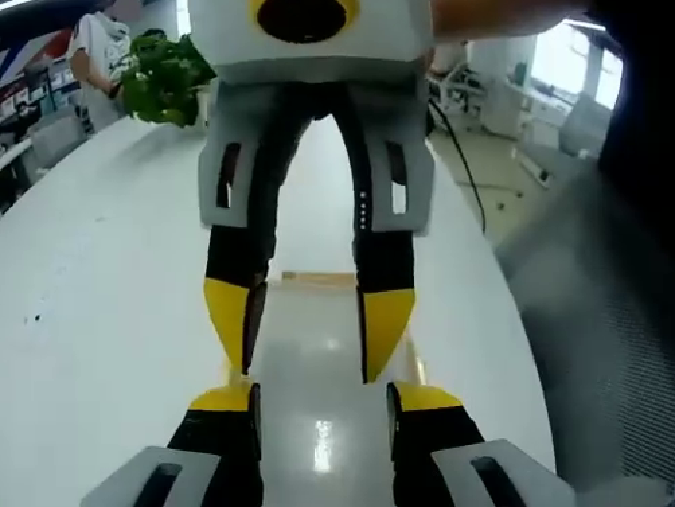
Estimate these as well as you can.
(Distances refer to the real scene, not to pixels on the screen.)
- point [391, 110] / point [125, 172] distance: 621 mm
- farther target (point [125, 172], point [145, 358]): point [125, 172]
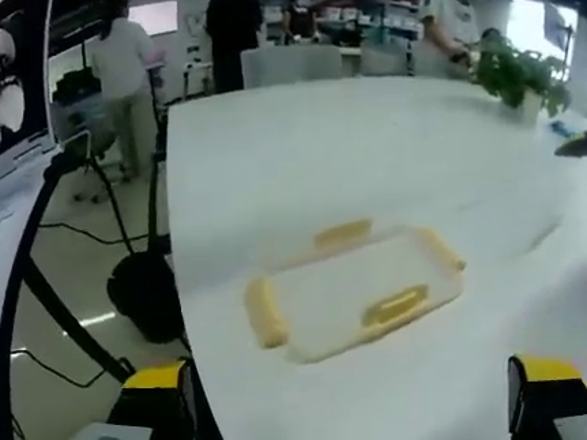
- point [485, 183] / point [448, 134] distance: 225 mm
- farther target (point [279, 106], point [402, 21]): point [402, 21]
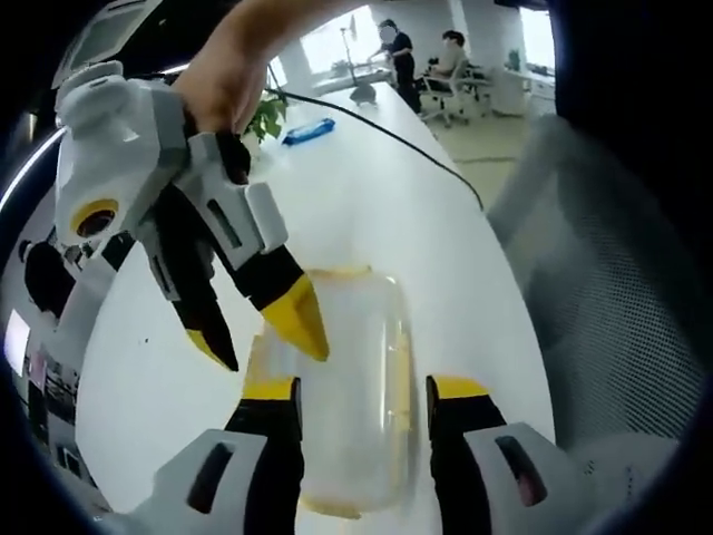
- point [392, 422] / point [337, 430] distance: 50 mm
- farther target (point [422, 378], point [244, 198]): point [422, 378]
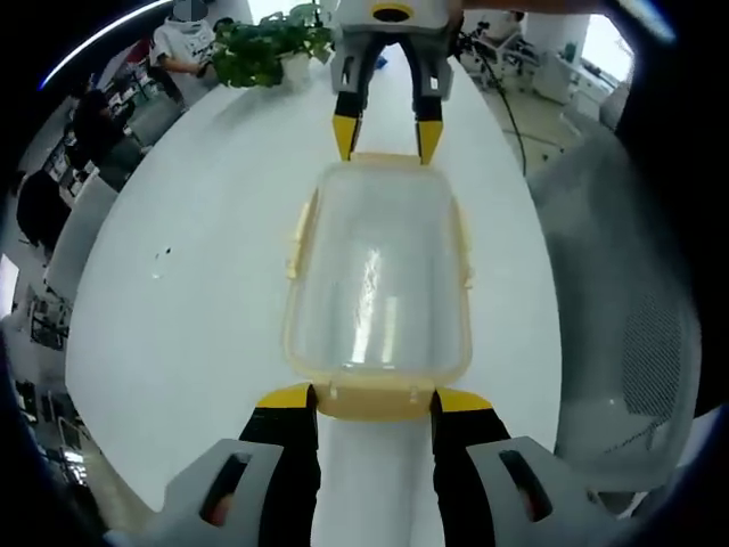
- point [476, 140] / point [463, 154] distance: 63 mm
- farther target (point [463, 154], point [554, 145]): point [554, 145]
